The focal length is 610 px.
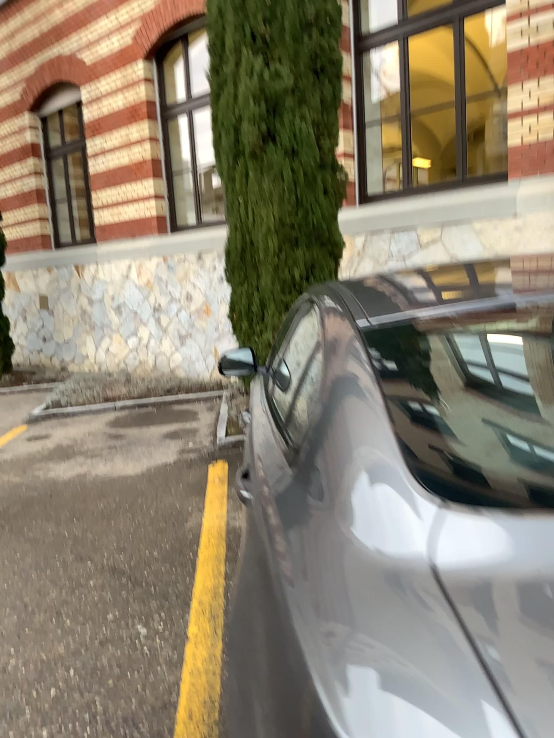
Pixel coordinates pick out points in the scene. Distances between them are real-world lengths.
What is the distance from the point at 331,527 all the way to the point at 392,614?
9.9 inches

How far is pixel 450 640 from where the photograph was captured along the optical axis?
635mm

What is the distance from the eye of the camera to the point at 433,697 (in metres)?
0.59

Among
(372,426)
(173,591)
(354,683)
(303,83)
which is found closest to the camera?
(354,683)

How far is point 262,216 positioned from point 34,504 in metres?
2.77

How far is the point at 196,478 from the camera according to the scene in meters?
4.37

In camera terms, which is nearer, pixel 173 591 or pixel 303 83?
pixel 173 591

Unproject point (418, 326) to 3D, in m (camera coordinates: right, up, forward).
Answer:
(0.30, 0.08, 1.30)

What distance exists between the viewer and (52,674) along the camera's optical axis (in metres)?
2.29

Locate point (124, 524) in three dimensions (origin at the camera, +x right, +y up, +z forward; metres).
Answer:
(-0.91, -0.98, 3.67)

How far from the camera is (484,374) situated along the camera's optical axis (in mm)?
1176

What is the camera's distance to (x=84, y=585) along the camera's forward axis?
9.70 ft

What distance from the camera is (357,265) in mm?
1815

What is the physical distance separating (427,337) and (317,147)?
3.93m

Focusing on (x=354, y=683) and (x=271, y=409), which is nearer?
(x=354, y=683)

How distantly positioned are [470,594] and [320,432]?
0.53m

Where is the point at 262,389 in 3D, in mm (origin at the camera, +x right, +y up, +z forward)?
(-44, -94, 2023)

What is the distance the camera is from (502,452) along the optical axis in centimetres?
92

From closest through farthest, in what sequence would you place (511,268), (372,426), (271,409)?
(372,426) < (511,268) < (271,409)

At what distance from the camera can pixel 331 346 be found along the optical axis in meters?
1.47

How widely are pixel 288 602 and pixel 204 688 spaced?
1480 millimetres

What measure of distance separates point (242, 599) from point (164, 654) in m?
1.36
